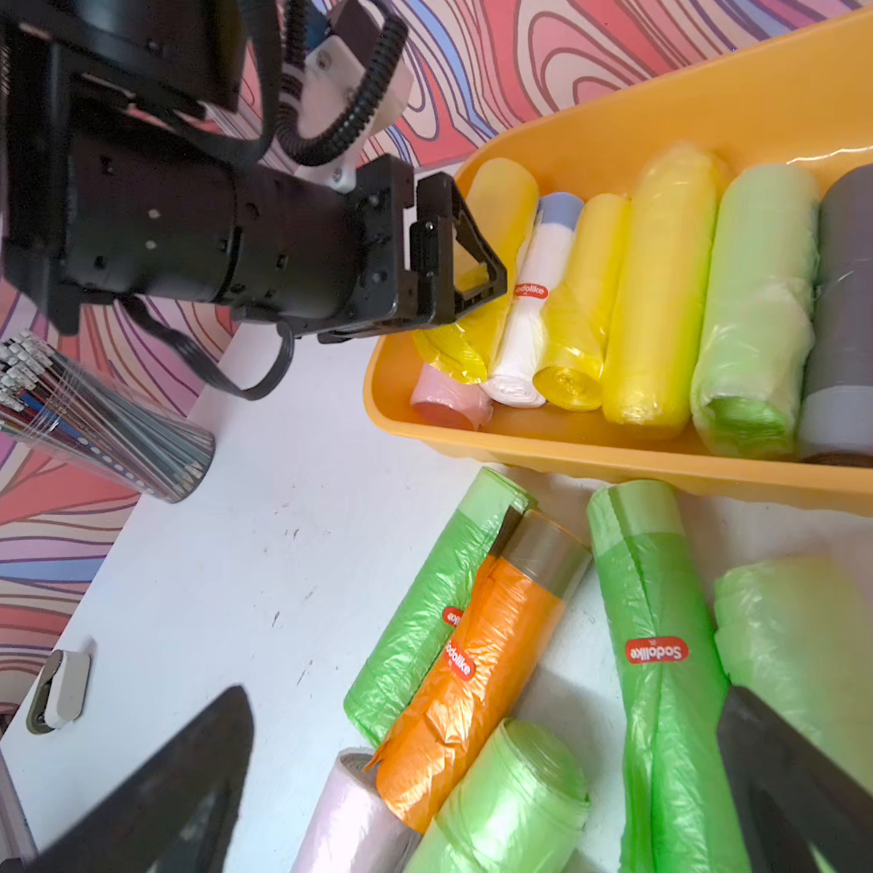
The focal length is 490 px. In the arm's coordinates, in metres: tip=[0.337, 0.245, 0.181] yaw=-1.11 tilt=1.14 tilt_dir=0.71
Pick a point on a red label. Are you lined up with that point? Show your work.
Red label: at (655, 650)
Going straight down, the gripper lands at: (643, 759)
Gap right in the picture ≈ 0.012 m
Gap up in the picture ≈ 0.035 m
Picture right, in the arm's axes = (cos(yaw), sin(yaw)) = (cos(-1.11), sin(-1.11)) = (0.445, -0.896)
Picture up, in the arm's axes = (-sin(yaw), cos(yaw)) = (0.896, 0.445)
Move = gap right * picture right + gap up * picture up = 0.012 * (0.445, -0.896) + 0.035 * (0.896, 0.445) = (0.037, 0.005) m
Goal = tip + move = (0.337, 0.245) + (0.037, 0.005) = (0.374, 0.250) m
Length of the move = sqrt(0.037^2 + 0.005^2) = 0.037 m
Lined up (within 0.02 m)? 0.037 >= 0.02, so no
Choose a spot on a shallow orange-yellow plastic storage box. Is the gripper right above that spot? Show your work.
Shallow orange-yellow plastic storage box: at (844, 95)
Going straight down, the gripper lands at: (643, 759)
Gap right in the picture ≈ 0.172 m
Gap up in the picture ≈ 0.294 m
Picture right, in the arm's axes = (cos(yaw), sin(yaw)) = (cos(-1.11), sin(-1.11)) = (0.445, -0.896)
Picture up, in the arm's axes = (-sin(yaw), cos(yaw)) = (0.896, 0.445)
Move = gap right * picture right + gap up * picture up = 0.172 * (0.445, -0.896) + 0.294 * (0.896, 0.445) = (0.340, -0.023) m
Goal = tip + move = (0.337, 0.245) + (0.340, -0.023) = (0.677, 0.222) m
Length of the move = sqrt(0.340^2 + (-0.023)^2) = 0.341 m
Lined up (within 0.02 m)? 0.341 >= 0.02, so no
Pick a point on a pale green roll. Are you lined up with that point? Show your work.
Pale green roll: at (756, 335)
Going straight down, the gripper lands at: (643, 759)
Gap right in the picture ≈ 0.085 m
Gap up in the picture ≈ 0.149 m
Picture right, in the arm's axes = (cos(yaw), sin(yaw)) = (cos(-1.11), sin(-1.11)) = (0.445, -0.896)
Picture up, in the arm's axes = (-sin(yaw), cos(yaw)) = (0.896, 0.445)
Move = gap right * picture right + gap up * picture up = 0.085 * (0.445, -0.896) + 0.149 * (0.896, 0.445) = (0.171, -0.010) m
Goal = tip + move = (0.337, 0.245) + (0.171, -0.010) = (0.508, 0.235) m
Length of the move = sqrt(0.171^2 + (-0.010)^2) = 0.171 m
Lined up (within 0.02 m)? 0.171 >= 0.02, so no
